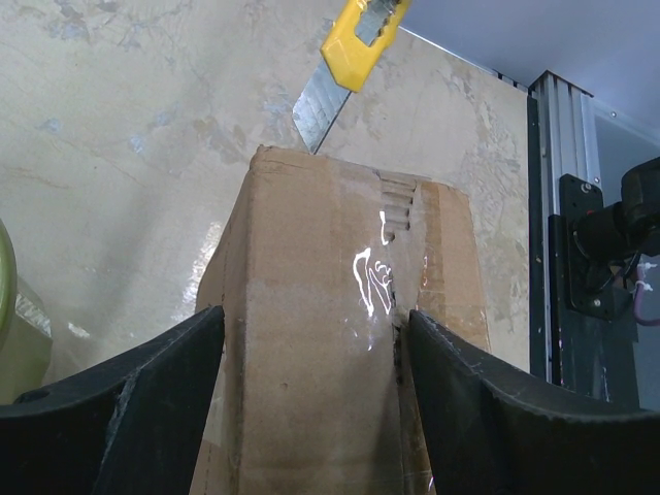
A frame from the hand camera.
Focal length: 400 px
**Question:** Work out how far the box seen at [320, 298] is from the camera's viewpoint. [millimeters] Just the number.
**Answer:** 142

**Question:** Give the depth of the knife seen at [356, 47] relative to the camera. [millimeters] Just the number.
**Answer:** 155

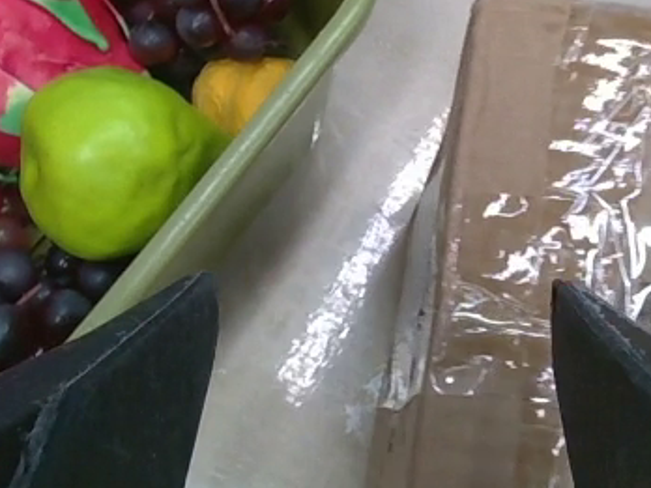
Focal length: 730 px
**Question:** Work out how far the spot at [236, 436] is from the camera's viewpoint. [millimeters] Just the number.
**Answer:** 372

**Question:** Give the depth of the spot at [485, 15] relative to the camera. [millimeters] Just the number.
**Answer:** 186

